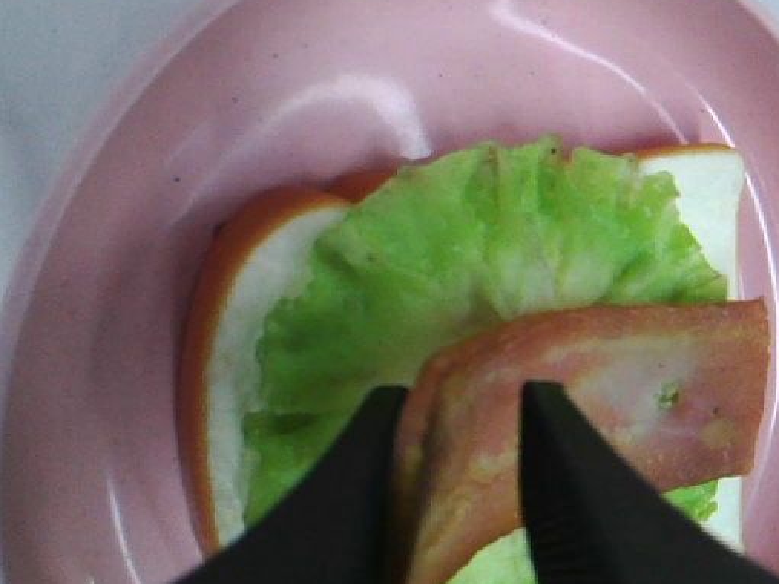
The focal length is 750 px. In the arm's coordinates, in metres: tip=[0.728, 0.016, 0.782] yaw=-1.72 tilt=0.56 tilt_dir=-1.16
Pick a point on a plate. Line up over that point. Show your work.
Plate: pixel (408, 34)
Where the gripper would land: (461, 437)
Gap right in the picture: about 0.010 m (measured parallel to the ground, though from here the point appears left of the landing spot)
Gap up in the picture: about 0.071 m
Picture right, in the arm's axes = (cos(yaw), sin(yaw)) = (cos(-1.72), sin(-1.72)) = (-0.149, -0.989)
Picture up, in the arm's axes = (-sin(yaw), cos(yaw)) = (0.989, -0.149)
Move = gap right * picture right + gap up * picture up = 0.010 * (-0.149, -0.989) + 0.071 * (0.989, -0.149) = (0.069, -0.020) m
Goal = tip + move = (0.728, 0.016) + (0.069, -0.020) = (0.797, -0.004) m
Length of the move = sqrt(0.069^2 + (-0.020)^2) = 0.072 m
Already lined up (within 0.02 m)? 0.072 >= 0.02, so no
